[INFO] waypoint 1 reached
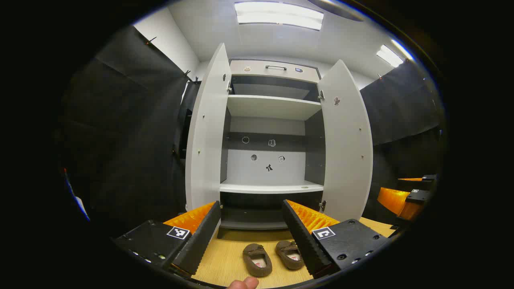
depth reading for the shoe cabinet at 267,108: 625 millimetres
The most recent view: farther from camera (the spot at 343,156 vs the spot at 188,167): the spot at 343,156
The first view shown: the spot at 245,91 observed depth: 703 millimetres
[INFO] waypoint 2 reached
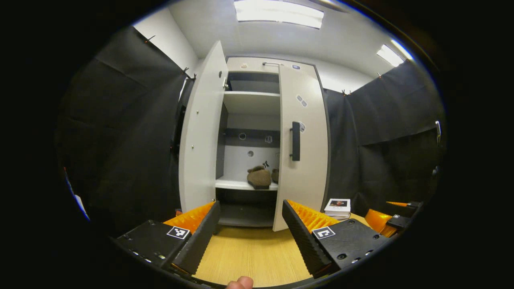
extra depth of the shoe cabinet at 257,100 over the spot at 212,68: 261 millimetres
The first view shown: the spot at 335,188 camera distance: 391 millimetres
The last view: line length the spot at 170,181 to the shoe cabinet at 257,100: 830 millimetres
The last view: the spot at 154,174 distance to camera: 600 millimetres
